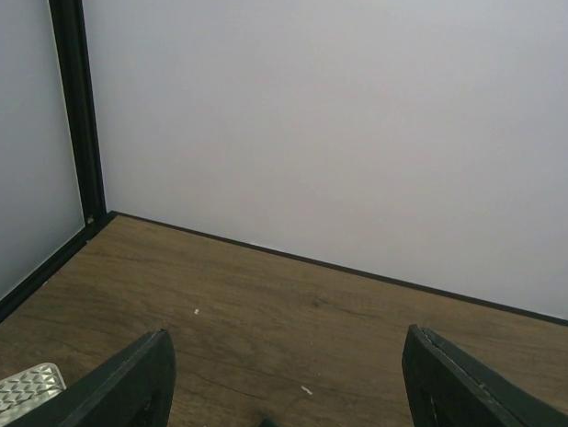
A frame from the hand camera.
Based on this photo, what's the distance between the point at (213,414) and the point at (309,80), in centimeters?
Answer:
43.9
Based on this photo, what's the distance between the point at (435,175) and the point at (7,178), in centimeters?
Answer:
60.9
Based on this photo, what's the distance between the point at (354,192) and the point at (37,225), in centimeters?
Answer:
50.4
